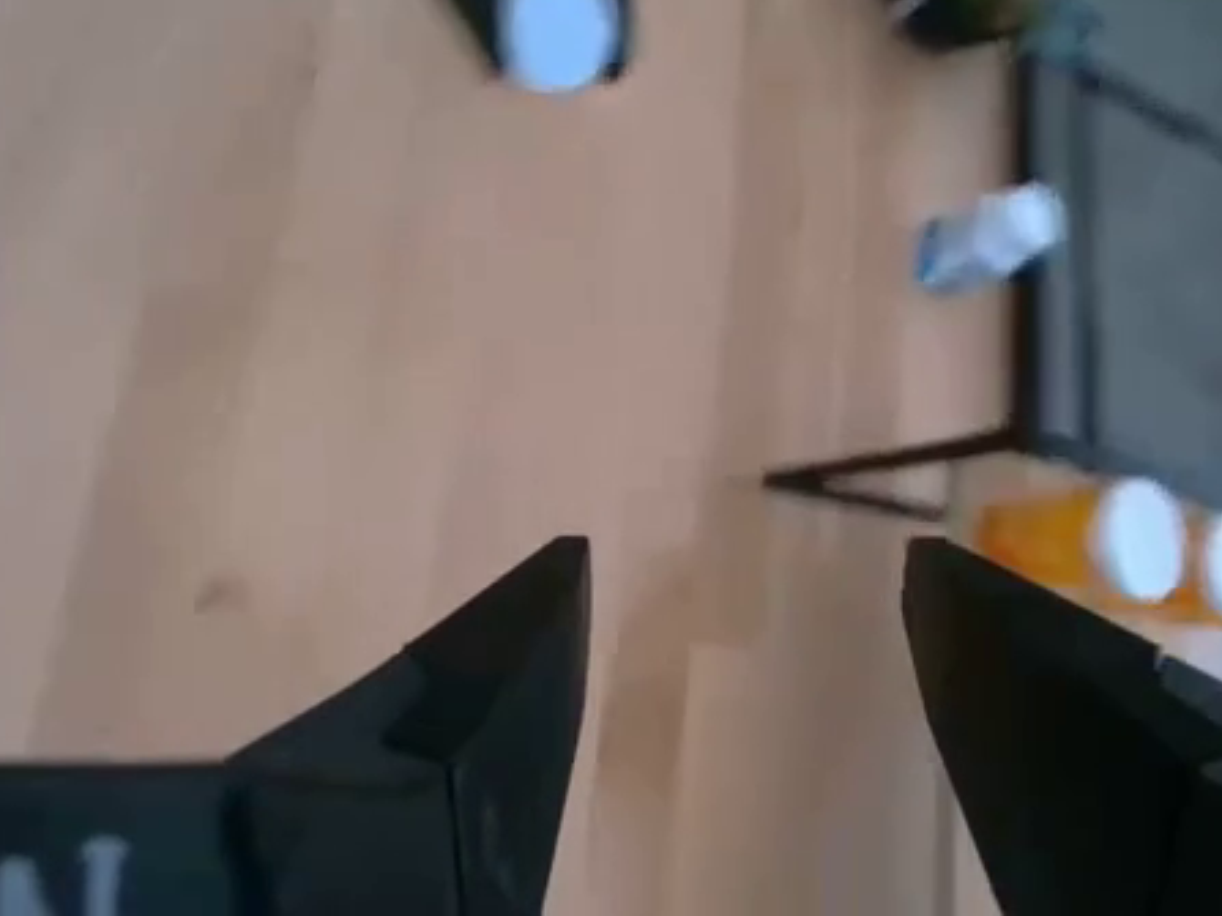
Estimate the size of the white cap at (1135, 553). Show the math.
Real span ≈ 4.5 cm
Edges: (1135, 479), (1135, 600)
Span in the image = 600 - 479 = 121 px
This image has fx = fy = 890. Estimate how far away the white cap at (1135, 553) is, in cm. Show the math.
Distance = focal length * real span / span in the image = 890 * 4.5 / 121 = 33.1 cm
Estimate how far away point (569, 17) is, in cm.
21.0
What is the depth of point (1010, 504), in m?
0.381
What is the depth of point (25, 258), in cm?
35.2
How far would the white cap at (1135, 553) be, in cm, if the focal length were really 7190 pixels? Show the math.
Distance = focal length * real span / span in the image = 7190 * 4.5 / 121 = 267.4 cm
